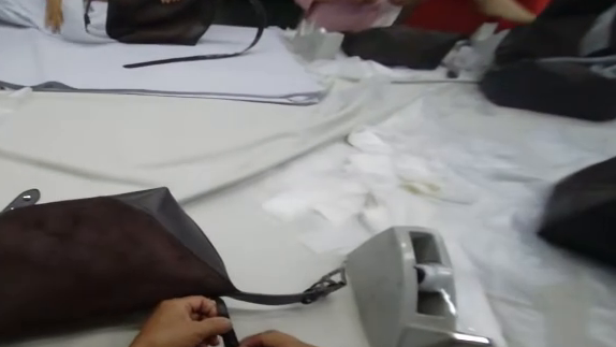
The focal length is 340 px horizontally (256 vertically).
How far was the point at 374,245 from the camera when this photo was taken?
566mm

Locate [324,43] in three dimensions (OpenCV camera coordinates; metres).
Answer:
(0.014, -0.528, 1.385)

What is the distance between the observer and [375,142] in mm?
945

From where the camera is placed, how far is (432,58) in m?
1.551

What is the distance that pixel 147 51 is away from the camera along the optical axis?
1159 mm

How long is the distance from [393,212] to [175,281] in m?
0.459

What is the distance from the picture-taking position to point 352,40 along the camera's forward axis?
140.9cm

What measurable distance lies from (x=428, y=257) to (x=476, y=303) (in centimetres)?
13.7

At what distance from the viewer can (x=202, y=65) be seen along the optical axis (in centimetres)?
113.7

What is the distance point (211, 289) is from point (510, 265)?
0.502 metres

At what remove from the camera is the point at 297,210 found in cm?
64.8

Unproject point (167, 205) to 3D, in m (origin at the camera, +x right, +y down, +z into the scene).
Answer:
(-0.155, 0.041, 0.392)

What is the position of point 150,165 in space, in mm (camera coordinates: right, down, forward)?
(-283, -38, 638)

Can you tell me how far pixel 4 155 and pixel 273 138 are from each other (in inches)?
22.52

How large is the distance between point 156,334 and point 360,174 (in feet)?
1.999

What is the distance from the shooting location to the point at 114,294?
29.6cm

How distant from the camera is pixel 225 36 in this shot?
144.7cm
